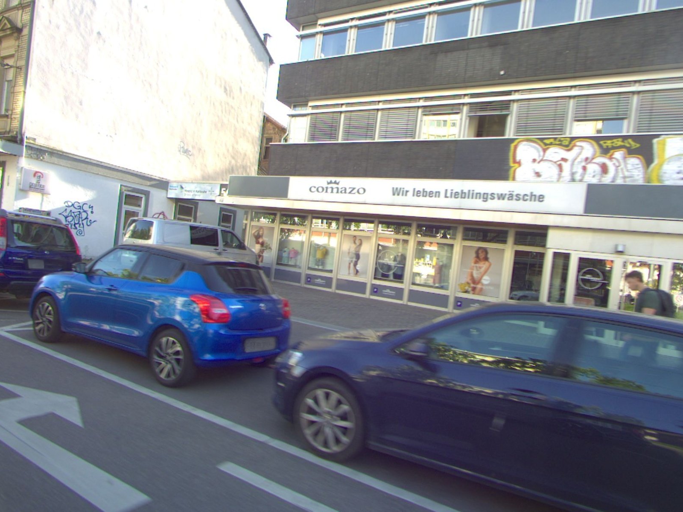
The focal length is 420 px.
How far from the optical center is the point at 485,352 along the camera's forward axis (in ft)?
13.6

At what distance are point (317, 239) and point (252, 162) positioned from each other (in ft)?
36.0

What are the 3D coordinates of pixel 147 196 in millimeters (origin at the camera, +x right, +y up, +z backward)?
(-8967, 2608, -19655)

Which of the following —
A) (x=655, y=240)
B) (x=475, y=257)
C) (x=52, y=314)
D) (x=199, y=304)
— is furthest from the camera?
(x=475, y=257)

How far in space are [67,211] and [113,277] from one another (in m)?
14.0

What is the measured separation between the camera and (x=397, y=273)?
1464 centimetres

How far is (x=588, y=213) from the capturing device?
10.5 metres

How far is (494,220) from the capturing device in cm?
1143

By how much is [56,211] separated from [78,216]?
840 millimetres

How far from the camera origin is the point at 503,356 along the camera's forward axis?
4198 mm

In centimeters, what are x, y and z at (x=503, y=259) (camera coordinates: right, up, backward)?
(496, -11, -1277)

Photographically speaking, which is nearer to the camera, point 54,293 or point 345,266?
point 54,293

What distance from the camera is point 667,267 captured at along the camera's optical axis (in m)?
9.67

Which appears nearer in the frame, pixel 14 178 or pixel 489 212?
pixel 489 212

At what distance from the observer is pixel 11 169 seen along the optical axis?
15472 mm

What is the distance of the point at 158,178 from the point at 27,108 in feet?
18.4

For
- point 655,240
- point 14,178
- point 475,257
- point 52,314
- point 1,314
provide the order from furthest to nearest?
point 14,178
point 475,257
point 655,240
point 1,314
point 52,314

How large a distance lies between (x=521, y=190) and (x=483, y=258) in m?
2.50

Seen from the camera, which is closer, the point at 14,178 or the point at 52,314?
the point at 52,314

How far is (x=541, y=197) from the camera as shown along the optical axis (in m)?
11.1

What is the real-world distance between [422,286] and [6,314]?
1115 centimetres

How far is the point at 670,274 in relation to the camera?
9.63 m

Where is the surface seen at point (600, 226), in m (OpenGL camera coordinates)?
(6.32, 0.69, -10.19)
